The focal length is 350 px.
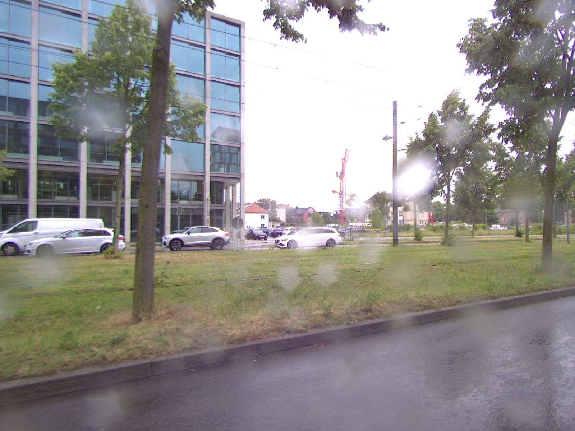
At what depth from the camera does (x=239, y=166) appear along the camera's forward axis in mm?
41469

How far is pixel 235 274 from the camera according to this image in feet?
29.9

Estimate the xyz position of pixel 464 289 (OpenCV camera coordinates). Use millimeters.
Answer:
(3279, 1316, 6349)

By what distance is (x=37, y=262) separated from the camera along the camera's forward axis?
12.8 metres

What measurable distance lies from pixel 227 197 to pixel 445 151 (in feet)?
103

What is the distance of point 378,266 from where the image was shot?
10524mm

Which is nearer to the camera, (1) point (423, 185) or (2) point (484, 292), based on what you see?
(2) point (484, 292)

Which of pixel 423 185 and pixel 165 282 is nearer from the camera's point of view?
pixel 165 282

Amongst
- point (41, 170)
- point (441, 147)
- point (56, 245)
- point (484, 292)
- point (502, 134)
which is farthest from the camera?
point (41, 170)

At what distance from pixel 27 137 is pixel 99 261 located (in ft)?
86.9

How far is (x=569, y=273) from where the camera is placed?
26.5 feet

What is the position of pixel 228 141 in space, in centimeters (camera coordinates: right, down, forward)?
(-674, -817, 4112)

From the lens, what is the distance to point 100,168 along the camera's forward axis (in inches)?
1394

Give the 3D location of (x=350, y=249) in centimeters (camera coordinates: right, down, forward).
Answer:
(308, 161, 1708)

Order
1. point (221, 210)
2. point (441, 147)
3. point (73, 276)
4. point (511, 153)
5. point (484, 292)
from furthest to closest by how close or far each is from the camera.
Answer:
point (221, 210)
point (511, 153)
point (441, 147)
point (73, 276)
point (484, 292)

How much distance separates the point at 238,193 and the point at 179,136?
1042 inches

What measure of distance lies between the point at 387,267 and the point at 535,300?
4338 mm

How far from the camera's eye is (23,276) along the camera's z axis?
9087mm

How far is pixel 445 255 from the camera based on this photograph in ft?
44.6

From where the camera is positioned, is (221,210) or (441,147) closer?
(441,147)

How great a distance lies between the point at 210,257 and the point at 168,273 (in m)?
4.94

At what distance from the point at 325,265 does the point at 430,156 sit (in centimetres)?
1396

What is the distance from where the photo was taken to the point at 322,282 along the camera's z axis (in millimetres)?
7535
